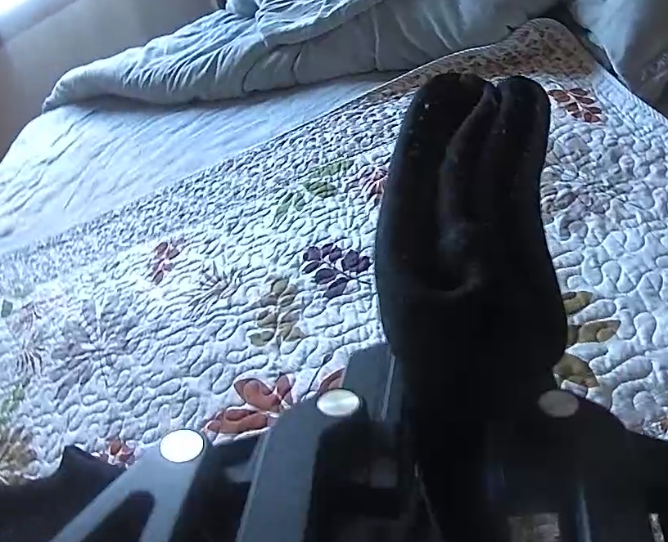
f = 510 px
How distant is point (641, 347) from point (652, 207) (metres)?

0.170 m

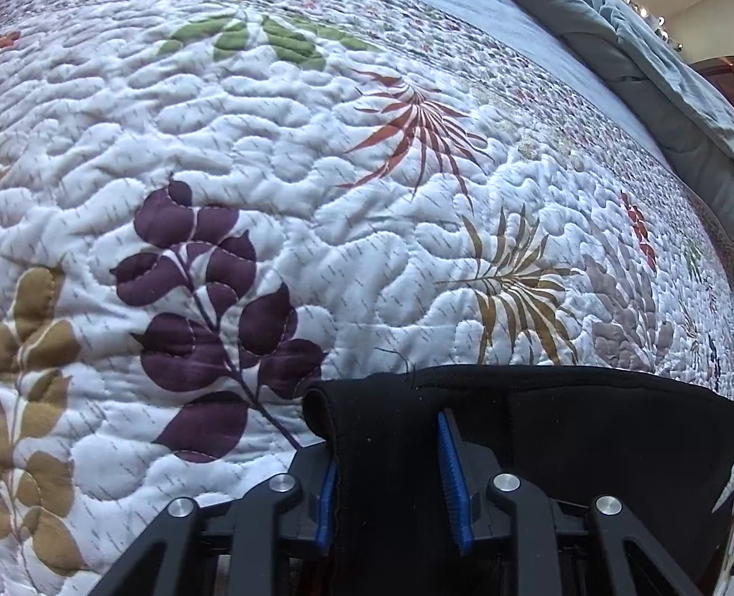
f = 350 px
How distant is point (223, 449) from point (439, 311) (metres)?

0.094 m

